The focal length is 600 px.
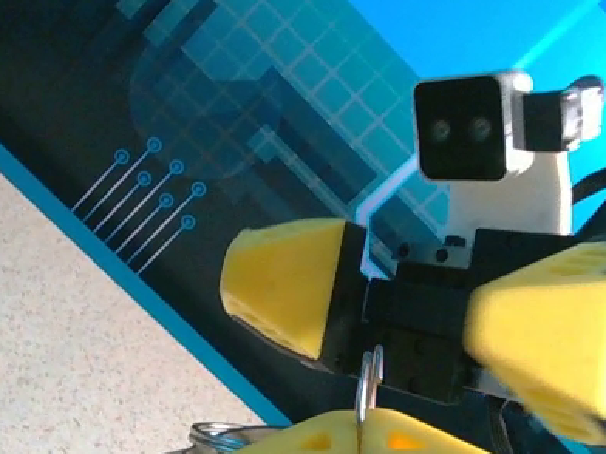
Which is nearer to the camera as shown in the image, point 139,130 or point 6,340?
point 6,340

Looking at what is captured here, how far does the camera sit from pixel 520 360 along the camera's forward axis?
135mm

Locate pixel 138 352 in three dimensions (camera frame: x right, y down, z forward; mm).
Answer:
(-169, 131, 639)

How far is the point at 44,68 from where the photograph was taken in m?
0.729

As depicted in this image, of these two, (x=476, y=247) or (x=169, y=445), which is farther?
(x=169, y=445)

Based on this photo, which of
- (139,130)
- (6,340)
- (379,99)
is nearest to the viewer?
(6,340)

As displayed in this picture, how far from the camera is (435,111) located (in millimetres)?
240

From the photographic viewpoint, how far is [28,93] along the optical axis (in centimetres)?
73.8

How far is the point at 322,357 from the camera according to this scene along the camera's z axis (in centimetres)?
23.9

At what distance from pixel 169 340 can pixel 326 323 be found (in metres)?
0.493

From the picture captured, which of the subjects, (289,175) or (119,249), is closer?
(289,175)

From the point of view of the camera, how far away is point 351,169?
27.54 inches

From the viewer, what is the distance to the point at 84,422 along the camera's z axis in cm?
51.9

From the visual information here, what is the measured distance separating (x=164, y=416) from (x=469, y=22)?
51.7 centimetres

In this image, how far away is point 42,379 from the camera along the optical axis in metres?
0.520

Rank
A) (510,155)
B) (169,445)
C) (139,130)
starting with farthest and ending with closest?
1. (139,130)
2. (169,445)
3. (510,155)

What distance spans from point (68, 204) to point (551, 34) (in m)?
0.598

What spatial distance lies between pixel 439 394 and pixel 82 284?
1.694 ft

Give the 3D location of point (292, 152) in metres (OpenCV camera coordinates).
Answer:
(-0.010, -0.087, 0.705)

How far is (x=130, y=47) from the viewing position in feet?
2.322

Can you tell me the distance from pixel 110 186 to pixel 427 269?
1.890 ft

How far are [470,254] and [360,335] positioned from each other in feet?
0.195

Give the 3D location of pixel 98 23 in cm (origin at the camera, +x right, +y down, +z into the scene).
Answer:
(-23.4, -23.3, 70.7)
